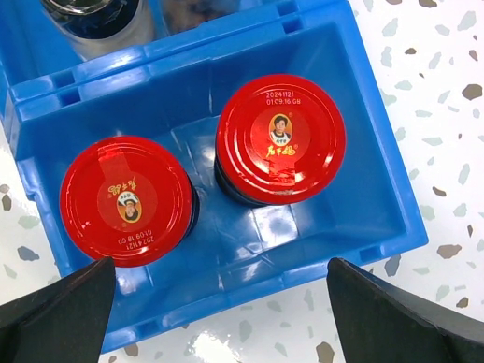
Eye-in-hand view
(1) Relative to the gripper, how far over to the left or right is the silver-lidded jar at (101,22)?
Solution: left 71 millimeters
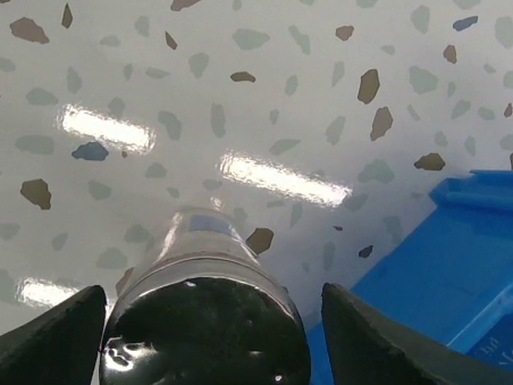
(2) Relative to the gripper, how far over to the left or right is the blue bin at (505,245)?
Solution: right 120 millimeters
